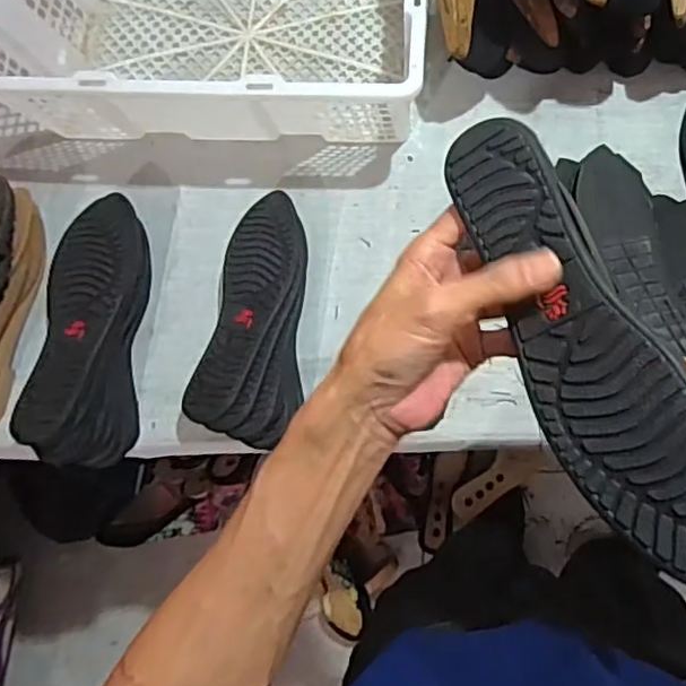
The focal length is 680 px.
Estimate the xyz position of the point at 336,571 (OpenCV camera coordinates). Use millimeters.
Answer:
(4, 390, 1309)

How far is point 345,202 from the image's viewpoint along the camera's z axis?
0.774 m

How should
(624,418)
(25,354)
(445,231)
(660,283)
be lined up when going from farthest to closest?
(25,354) > (660,283) > (445,231) > (624,418)

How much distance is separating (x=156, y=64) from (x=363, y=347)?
63.8 centimetres

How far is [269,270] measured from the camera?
72.5 cm

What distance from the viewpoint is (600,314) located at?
0.330m

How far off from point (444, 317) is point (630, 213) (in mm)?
421

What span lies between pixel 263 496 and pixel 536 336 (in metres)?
0.165

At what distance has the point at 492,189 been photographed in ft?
1.165

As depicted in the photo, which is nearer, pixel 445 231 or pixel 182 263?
pixel 445 231

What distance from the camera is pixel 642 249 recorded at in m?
0.642

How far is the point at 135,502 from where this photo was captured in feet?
4.754

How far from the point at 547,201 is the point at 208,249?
51.7cm

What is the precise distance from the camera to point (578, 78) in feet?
2.464

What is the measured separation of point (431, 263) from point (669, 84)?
1.816ft

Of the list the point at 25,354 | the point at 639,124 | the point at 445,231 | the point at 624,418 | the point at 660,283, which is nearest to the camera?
the point at 624,418

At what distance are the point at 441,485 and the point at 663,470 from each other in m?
1.064

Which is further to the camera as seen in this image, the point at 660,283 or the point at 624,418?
the point at 660,283

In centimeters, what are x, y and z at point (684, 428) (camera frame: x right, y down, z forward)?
(15.9, 4.0, 30.2)

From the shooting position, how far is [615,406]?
324 millimetres

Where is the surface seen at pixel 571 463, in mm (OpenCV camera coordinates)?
(114, 59, 333)

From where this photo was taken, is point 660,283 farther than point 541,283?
Yes

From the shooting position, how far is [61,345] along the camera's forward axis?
2.371 feet
